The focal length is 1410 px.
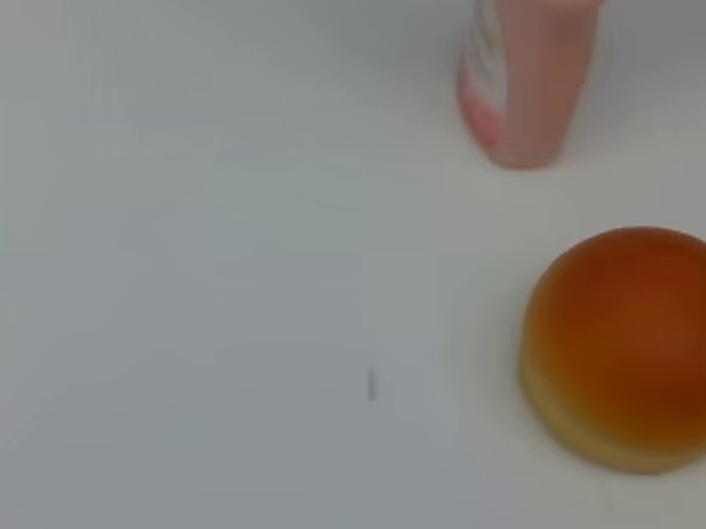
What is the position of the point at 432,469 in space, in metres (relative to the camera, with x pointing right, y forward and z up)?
(0.023, 0.424, -0.060)

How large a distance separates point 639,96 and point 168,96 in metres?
0.165

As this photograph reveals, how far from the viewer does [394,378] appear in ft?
1.441

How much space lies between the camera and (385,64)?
20.03 inches

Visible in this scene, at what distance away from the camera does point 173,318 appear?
44.3 centimetres

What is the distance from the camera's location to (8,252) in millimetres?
450

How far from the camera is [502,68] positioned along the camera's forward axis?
457 millimetres

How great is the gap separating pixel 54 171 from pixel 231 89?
7.0 centimetres

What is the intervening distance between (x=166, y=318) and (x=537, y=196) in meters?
0.132

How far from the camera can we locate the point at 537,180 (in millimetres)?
487

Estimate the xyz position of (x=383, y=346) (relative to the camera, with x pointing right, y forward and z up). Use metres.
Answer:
(0.009, 0.445, -0.025)

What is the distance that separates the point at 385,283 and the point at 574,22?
10.0cm

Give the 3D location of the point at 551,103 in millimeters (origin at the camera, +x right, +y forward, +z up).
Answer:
(63, 461, 52)

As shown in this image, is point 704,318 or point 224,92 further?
point 224,92

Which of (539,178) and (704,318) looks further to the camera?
(539,178)

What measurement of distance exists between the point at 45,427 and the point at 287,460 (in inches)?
2.87

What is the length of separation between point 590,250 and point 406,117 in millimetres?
102

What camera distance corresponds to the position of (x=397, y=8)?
1.719 ft

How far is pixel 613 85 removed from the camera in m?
0.513

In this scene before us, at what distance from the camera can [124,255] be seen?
0.454 m
